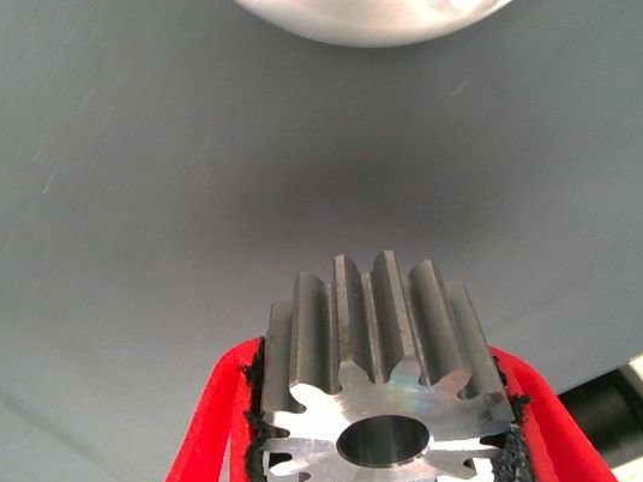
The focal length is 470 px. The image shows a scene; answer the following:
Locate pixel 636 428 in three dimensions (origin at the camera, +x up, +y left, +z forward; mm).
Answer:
(-187, -314, 454)

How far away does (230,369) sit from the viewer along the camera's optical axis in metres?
0.080

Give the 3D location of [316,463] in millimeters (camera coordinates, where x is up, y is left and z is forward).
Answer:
(-39, 1, 81)

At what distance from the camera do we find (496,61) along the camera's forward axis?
0.144 meters

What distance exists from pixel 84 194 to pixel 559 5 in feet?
0.514

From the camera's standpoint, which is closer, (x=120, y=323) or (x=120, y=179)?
(x=120, y=179)

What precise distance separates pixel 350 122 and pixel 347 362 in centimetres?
9.7

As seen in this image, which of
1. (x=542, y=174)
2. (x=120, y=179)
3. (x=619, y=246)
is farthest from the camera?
(x=619, y=246)

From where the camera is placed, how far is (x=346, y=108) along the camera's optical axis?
0.145 meters

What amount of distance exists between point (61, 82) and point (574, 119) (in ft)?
0.529

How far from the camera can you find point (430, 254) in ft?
0.584

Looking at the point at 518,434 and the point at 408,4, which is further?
the point at 408,4

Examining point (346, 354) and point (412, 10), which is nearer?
point (346, 354)

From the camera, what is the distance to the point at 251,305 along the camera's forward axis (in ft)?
0.587

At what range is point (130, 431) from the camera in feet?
0.673

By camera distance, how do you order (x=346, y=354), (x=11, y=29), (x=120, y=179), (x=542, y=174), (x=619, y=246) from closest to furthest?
(x=346, y=354) < (x=11, y=29) < (x=120, y=179) < (x=542, y=174) < (x=619, y=246)

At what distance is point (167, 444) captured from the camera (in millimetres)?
213

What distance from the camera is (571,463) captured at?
66mm

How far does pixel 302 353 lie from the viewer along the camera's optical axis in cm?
7.3

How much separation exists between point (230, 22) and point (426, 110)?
0.212 feet

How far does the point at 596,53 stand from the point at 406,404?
0.446 ft

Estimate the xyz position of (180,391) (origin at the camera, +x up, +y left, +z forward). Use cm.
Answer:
(-6.4, 6.0, 19.7)
